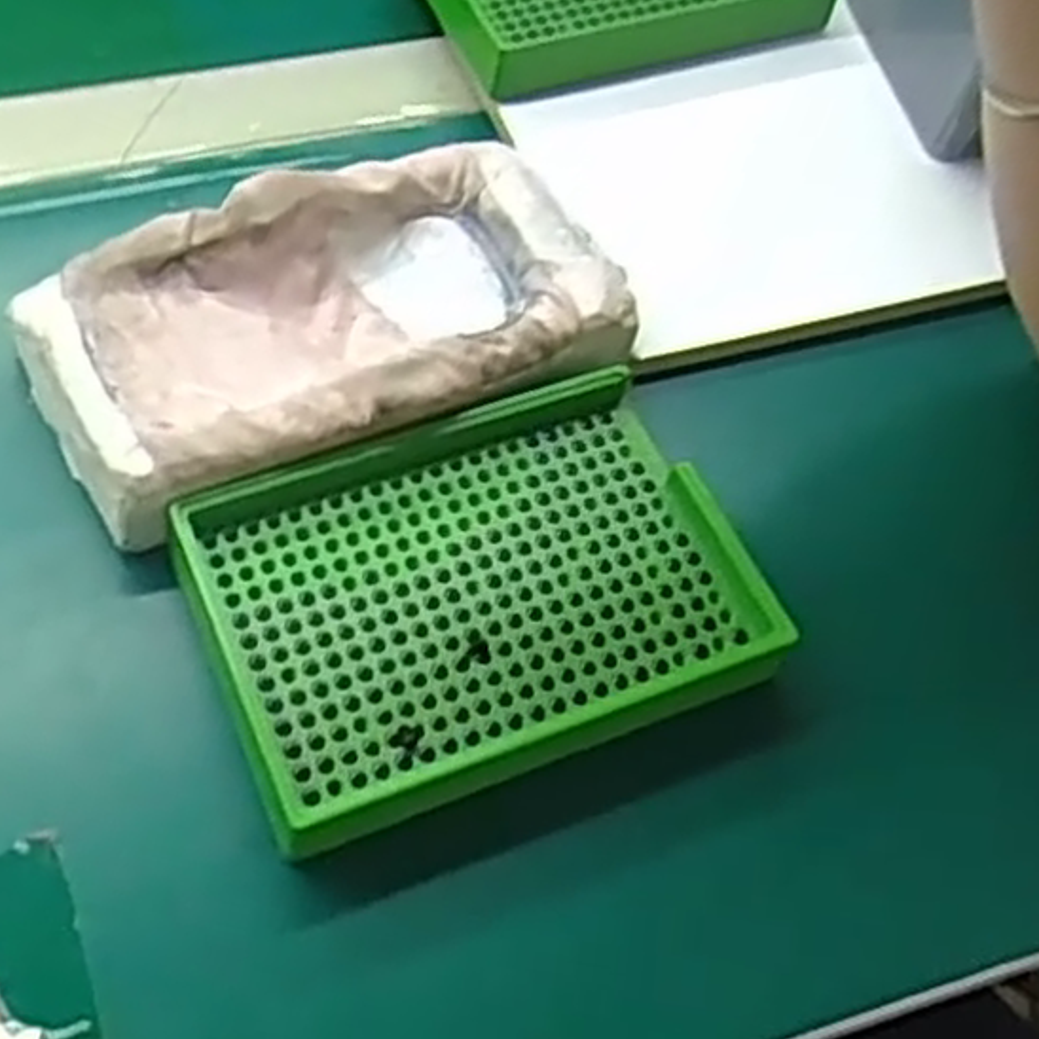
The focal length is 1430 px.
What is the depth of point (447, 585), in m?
0.359
